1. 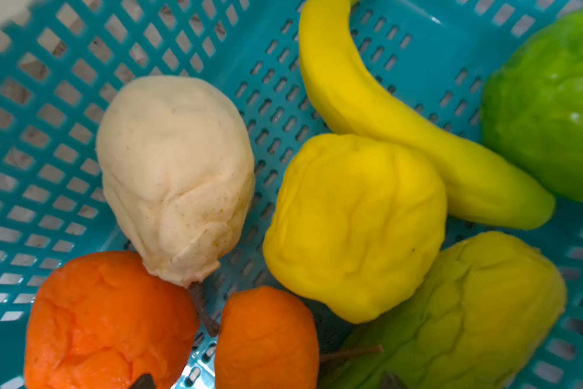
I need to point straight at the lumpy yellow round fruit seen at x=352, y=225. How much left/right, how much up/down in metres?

Right: 0.029 m, up: 0.043 m

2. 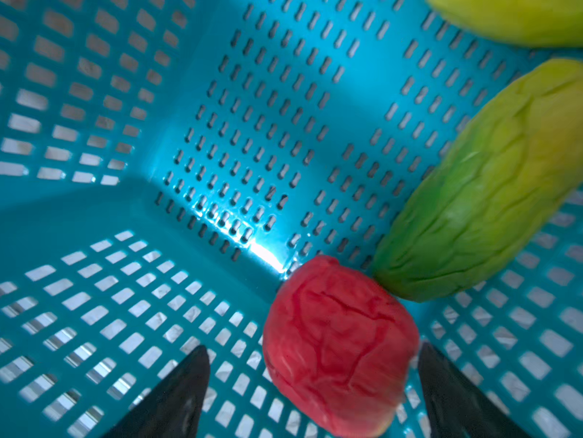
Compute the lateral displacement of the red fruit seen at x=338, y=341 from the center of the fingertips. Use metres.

Right: 0.011 m

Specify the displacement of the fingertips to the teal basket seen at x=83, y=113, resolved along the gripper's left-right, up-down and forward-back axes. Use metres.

Left: 0.116 m, up: 0.075 m, forward: 0.073 m

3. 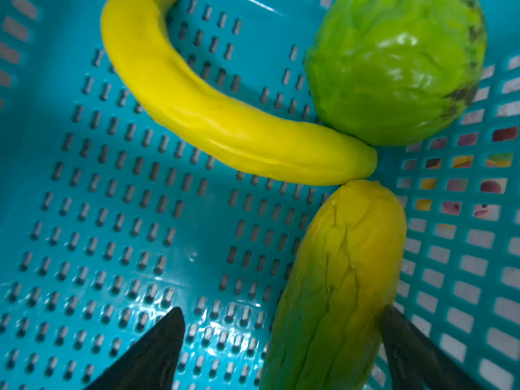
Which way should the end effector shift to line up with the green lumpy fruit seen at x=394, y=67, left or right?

Right

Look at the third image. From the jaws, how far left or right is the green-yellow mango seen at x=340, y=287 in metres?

Right: 0.024 m

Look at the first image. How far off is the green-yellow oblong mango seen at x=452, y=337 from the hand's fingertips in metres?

~0.069 m

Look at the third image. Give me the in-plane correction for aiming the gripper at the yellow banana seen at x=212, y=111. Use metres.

Left: 0.027 m, up: 0.075 m

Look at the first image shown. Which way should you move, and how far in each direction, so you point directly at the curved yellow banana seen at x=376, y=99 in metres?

Right: 0.050 m, up: 0.075 m

